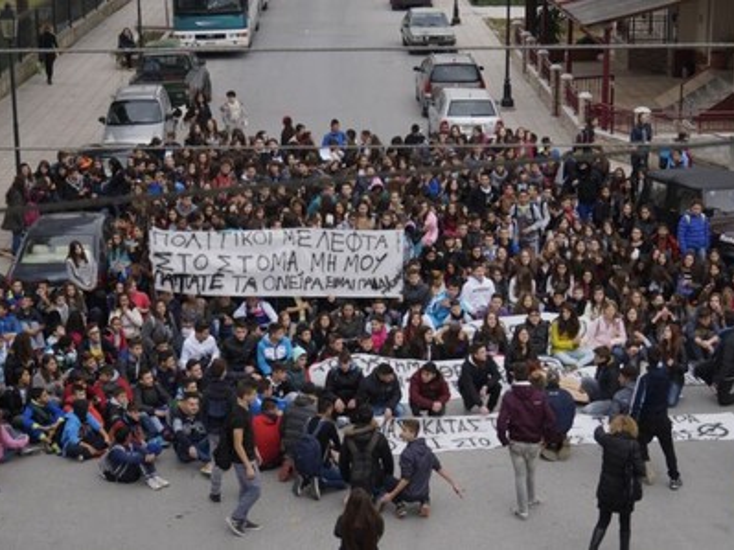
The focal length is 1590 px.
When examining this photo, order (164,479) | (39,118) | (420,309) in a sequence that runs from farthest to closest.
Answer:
(39,118)
(420,309)
(164,479)

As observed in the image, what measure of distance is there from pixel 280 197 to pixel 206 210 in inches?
74.1

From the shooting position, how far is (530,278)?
2141 centimetres

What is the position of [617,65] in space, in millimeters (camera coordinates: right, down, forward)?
(7130, -5976, 45325)

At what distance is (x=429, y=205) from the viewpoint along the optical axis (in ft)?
77.9

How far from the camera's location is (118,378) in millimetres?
17933

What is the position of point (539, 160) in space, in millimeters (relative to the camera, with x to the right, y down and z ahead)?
(1305, -861, 12002)

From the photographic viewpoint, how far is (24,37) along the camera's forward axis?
151ft

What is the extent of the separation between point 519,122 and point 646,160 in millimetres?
9733

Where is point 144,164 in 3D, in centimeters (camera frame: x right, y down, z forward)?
(-381, -189, 2724)

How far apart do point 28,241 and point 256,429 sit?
762 cm

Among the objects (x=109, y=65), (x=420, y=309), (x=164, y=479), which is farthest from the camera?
(x=109, y=65)

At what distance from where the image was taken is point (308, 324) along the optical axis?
19.9 m

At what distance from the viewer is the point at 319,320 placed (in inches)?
787

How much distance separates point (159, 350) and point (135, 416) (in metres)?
1.56

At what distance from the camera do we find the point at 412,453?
49.8 feet

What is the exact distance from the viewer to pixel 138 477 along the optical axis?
16965 mm

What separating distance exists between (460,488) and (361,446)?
1813 millimetres

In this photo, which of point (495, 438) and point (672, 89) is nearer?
point (495, 438)

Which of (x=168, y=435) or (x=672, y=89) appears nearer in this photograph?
(x=168, y=435)

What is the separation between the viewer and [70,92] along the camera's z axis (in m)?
42.5

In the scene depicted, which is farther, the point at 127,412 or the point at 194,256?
the point at 194,256

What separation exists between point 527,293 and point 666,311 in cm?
201
